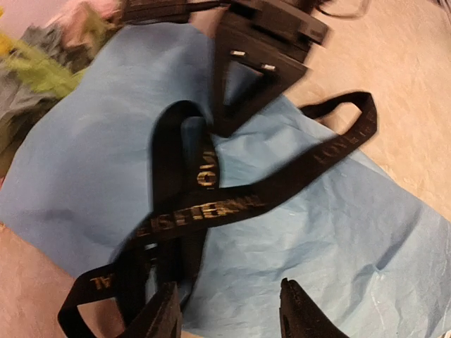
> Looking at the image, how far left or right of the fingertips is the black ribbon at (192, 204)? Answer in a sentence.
My estimate is 2.2 centimeters left.
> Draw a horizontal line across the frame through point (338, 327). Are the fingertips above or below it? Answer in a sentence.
The fingertips appear above point (338, 327) in the frame.
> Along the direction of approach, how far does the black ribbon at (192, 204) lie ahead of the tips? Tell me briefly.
Estimated 6.5 centimeters.
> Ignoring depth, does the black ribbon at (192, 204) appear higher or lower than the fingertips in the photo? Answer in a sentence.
The black ribbon at (192, 204) is higher in the photo.
